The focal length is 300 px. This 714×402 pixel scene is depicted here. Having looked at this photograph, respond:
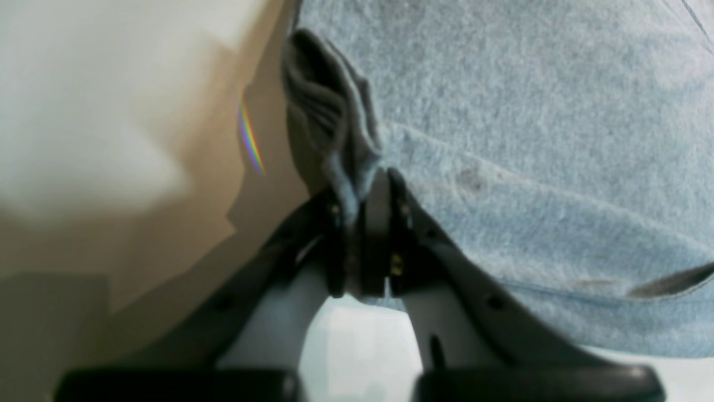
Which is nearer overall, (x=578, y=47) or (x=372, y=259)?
(x=372, y=259)

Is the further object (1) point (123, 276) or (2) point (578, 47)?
(2) point (578, 47)

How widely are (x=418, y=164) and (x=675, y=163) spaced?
0.237 meters

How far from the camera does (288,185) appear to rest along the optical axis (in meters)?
0.130

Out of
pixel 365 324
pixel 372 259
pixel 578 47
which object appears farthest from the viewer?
pixel 578 47

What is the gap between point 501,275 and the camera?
5.98 inches

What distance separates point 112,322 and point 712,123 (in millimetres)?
454

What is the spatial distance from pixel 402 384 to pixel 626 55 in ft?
0.951

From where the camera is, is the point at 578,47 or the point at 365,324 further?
the point at 578,47

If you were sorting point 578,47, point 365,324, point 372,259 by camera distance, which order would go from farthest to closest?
point 578,47, point 365,324, point 372,259

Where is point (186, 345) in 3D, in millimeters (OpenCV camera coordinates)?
(-30, 24, 51)

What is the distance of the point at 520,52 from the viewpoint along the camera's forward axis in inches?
7.11

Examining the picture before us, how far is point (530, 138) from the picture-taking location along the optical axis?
177mm

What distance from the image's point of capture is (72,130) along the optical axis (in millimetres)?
101

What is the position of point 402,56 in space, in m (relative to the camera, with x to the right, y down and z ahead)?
(0.020, -0.074, 0.151)

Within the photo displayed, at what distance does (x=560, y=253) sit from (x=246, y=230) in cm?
16.7

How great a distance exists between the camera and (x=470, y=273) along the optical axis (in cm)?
7.1

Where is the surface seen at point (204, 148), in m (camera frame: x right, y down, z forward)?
(-0.063, -0.022, 0.121)

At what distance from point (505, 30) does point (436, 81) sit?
6.4 cm

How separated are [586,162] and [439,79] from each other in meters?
0.114

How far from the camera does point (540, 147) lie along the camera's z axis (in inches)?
7.05

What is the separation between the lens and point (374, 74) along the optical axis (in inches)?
5.67

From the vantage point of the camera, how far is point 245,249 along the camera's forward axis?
0.397ft
